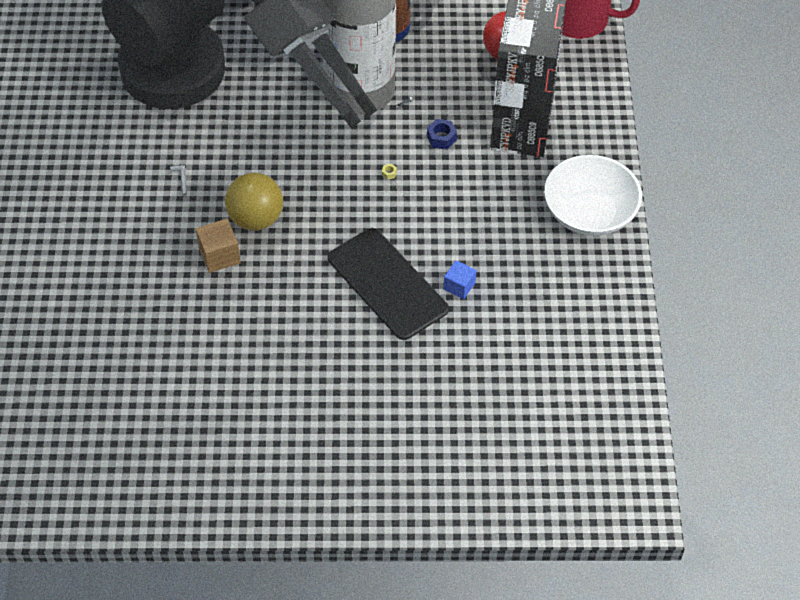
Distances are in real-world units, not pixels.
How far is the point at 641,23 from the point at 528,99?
121.0 centimetres

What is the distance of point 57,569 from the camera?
94.40 inches

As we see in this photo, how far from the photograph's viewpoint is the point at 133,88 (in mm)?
1995

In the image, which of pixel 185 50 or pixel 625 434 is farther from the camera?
pixel 185 50

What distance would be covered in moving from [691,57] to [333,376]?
1.43 m

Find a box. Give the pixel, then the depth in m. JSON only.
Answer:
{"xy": [526, 75], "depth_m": 1.858}

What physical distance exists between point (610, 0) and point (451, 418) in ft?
2.03

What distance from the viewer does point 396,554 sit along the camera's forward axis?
1686 millimetres

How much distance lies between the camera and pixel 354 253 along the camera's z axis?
6.159 feet

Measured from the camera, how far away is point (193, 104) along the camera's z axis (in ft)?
6.58

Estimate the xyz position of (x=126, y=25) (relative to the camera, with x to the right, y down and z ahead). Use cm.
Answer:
(-32.1, -32.2, 192.3)

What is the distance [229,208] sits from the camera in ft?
6.13

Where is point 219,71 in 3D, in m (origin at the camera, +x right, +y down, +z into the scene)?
(-0.221, -0.280, 2.010)

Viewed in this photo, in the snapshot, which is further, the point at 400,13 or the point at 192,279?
the point at 400,13

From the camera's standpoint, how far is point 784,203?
9.167 ft

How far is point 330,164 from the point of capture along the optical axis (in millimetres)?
1962

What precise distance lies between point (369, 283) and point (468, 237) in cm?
13.5

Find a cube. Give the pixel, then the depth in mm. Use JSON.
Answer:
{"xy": [459, 279], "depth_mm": 1835}
